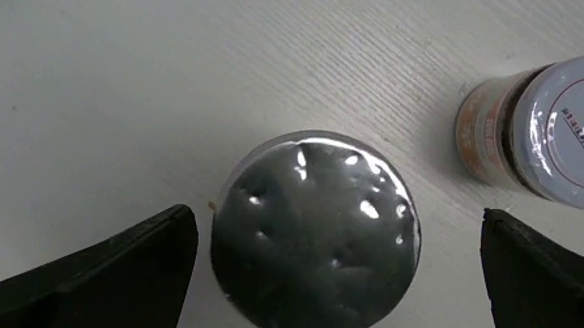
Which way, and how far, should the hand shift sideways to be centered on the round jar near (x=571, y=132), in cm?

Roughly 8.8 centimetres to the right.

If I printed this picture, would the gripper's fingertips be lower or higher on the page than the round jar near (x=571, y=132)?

In the picture, the gripper's fingertips appear lower than the round jar near (x=571, y=132).

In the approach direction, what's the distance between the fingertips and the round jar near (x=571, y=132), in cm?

Looks like 5.1 centimetres.

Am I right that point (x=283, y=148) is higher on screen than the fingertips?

Yes.

